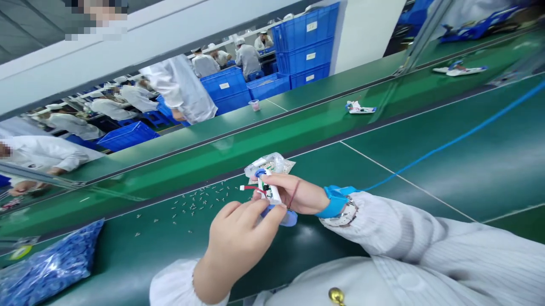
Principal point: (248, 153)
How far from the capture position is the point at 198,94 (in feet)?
3.610

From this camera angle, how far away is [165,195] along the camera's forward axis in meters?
0.585

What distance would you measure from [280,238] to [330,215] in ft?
1.285

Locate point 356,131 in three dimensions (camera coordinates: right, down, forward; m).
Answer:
(0.422, -0.114, 0.524)

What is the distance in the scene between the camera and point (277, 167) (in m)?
0.410

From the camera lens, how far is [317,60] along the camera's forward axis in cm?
162.9

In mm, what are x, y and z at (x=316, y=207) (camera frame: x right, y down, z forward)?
(93, 98, 185)

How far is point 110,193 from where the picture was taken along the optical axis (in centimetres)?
75.1

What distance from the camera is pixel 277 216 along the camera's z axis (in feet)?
0.524

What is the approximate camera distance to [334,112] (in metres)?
0.665

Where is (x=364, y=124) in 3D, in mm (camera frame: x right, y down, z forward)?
(469, -157, 545)

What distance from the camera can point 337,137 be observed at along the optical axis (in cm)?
52.5

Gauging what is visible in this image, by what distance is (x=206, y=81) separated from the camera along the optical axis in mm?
1524
